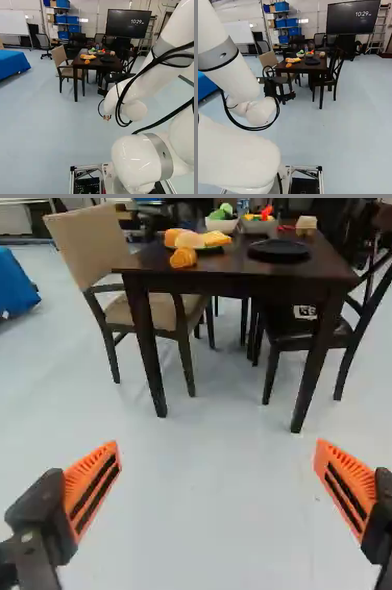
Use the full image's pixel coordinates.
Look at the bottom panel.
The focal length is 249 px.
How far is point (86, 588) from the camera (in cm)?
79.2
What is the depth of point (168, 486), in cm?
104.0
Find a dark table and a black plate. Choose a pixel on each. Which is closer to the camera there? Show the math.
Dark table: at (233, 265), depth ≈ 84.8 cm
Black plate: at (278, 250), depth ≈ 93.7 cm
Compare the depths: 84.8 < 93.7
Closer: dark table
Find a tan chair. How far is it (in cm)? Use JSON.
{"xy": [91, 242], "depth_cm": 108.4}
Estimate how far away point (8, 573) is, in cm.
10.3
